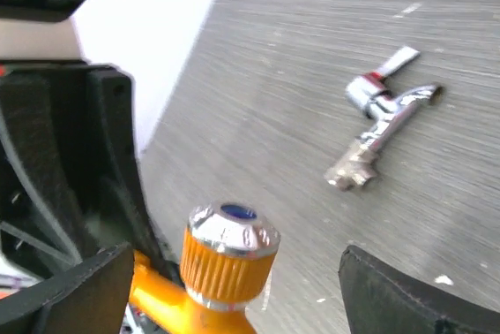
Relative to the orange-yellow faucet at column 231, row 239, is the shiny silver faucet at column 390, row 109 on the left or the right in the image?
right

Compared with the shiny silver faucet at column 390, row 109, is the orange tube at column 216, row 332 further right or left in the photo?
left

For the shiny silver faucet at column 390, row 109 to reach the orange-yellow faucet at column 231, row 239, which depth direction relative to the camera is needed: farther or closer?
closer

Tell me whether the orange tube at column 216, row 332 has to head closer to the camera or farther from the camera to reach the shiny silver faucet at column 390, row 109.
farther

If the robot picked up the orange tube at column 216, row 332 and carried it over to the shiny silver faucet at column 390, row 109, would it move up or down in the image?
up

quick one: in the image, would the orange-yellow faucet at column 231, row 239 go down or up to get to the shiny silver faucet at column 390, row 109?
up

